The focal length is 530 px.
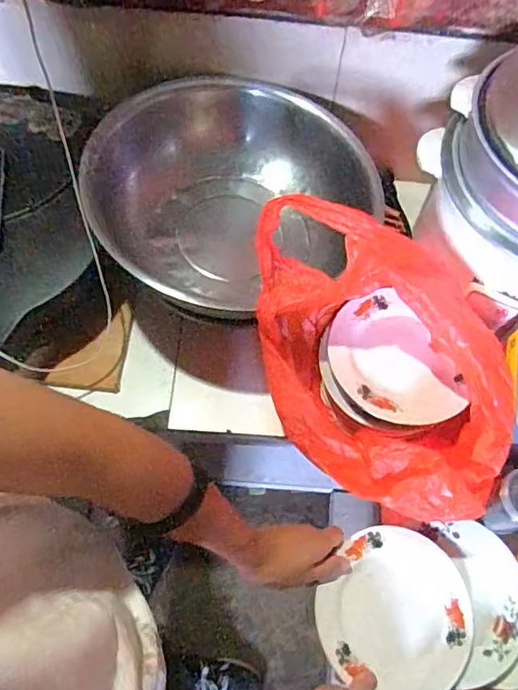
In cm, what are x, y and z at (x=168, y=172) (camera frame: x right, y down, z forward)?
(-13.4, -25.1, 82.4)

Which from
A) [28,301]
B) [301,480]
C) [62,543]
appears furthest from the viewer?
[301,480]

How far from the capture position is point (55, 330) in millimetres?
720

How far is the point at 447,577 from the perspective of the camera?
0.633 meters

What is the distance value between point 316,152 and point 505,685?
766 millimetres

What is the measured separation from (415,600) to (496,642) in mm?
111

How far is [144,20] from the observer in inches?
29.51

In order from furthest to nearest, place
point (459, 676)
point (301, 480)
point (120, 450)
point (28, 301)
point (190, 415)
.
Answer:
point (301, 480), point (190, 415), point (28, 301), point (459, 676), point (120, 450)

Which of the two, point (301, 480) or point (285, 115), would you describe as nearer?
point (285, 115)

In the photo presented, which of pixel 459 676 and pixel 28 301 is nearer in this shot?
pixel 459 676

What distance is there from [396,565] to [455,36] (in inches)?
27.28

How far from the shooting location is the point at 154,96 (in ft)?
2.577

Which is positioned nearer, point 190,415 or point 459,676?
point 459,676

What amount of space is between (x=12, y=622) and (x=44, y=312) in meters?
0.448

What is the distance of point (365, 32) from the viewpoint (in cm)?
72.8

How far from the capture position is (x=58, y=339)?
72.9 centimetres

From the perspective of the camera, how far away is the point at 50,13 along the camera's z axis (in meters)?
0.755

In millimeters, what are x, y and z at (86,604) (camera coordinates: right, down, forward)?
(-137, 210, 404)

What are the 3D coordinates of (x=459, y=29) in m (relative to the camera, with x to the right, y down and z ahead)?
(0.262, -0.401, 0.716)

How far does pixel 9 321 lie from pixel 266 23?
0.511m

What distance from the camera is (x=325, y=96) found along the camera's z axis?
2.697 feet

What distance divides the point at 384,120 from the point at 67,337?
1.899 ft

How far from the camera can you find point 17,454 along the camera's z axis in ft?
1.076
